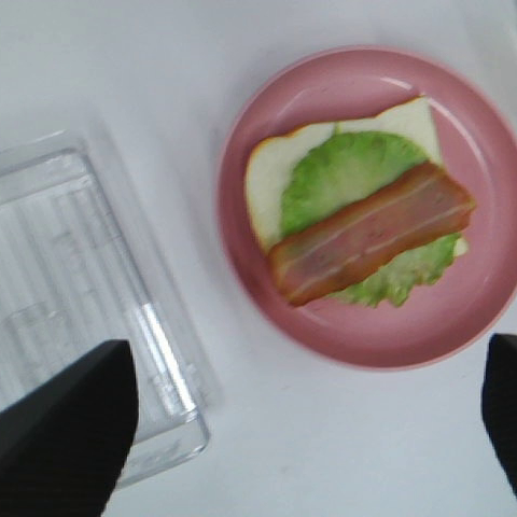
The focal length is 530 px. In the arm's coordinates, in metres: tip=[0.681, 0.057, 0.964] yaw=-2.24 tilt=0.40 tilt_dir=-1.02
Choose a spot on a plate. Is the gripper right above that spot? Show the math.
Plate: at (355, 81)
Spot straight below the gripper: (252, 287)
Gap right in the picture ~ 0.066 m
Gap up in the picture ~ 0.135 m
Picture right, in the arm's axes = (cos(yaw), sin(yaw)) = (cos(-2.24), sin(-2.24)) = (-0.620, -0.784)
Picture up, in the arm's axes = (-sin(yaw), cos(yaw)) = (0.784, -0.620)
Move = gap right * picture right + gap up * picture up = 0.066 * (-0.620, -0.784) + 0.135 * (0.784, -0.620) = (0.065, -0.135) m
Goal = tip + move = (0.681, 0.057) + (0.065, -0.135) = (0.746, -0.078) m
Distance to move = sqrt(0.065**2 + (-0.135)**2) = 0.150 m
Lined up (within 0.02 m)? 0.150 >= 0.02, so no
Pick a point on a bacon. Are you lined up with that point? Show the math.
Bacon: at (424, 205)
Spot straight below the gripper: (252, 287)
Gap right in the picture ~ 0.106 m
Gap up in the picture ~ 0.053 m
Picture right, in the arm's axes = (cos(yaw), sin(yaw)) = (cos(-2.24), sin(-2.24)) = (-0.620, -0.784)
Picture up, in the arm's axes = (-sin(yaw), cos(yaw)) = (0.784, -0.620)
Move = gap right * picture right + gap up * picture up = 0.106 * (-0.620, -0.784) + 0.053 * (0.784, -0.620) = (-0.024, -0.116) m
Goal = tip + move = (0.681, 0.057) + (-0.024, -0.116) = (0.657, -0.059) m
Distance to move = sqrt((-0.024)**2 + (-0.116)**2) = 0.118 m
Lined up (within 0.02 m)? 0.118 >= 0.02, so no
